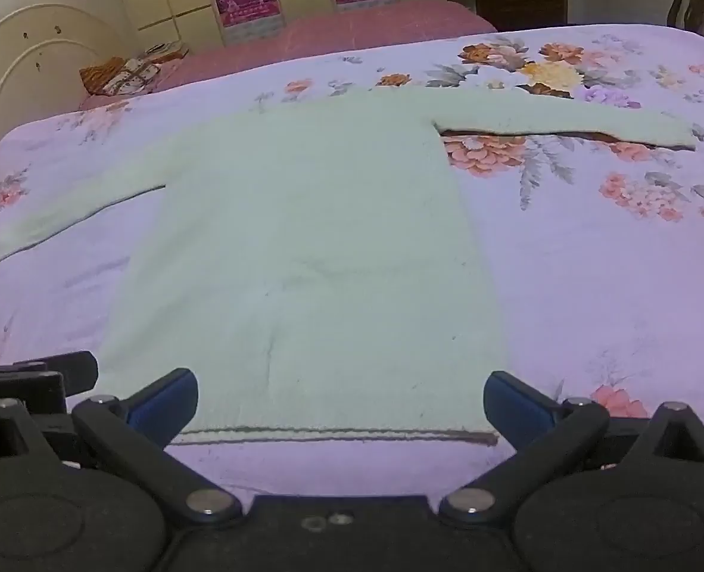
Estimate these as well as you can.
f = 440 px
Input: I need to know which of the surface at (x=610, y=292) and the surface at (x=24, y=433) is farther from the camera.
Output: surface at (x=610, y=292)
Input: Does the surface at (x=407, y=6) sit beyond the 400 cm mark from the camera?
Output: No.
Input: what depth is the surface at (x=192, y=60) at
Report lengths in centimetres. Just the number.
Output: 215.5
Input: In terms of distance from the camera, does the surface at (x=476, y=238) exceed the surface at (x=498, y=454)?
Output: Yes.
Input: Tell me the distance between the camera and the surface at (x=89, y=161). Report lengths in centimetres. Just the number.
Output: 69.2
